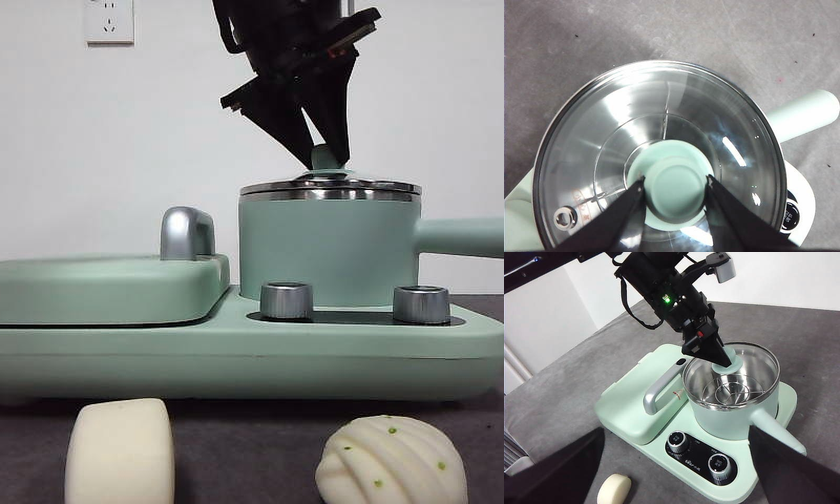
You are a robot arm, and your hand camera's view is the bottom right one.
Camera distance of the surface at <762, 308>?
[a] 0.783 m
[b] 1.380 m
[a]
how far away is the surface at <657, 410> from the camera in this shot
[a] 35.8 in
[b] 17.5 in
[b]
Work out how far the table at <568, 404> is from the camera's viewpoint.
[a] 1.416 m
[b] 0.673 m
[b]
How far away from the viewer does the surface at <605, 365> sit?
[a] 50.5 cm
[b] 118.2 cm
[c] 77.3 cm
[c]
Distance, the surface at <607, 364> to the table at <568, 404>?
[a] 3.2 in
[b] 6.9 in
[b]
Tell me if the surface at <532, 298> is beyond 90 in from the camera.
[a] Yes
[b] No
[b]
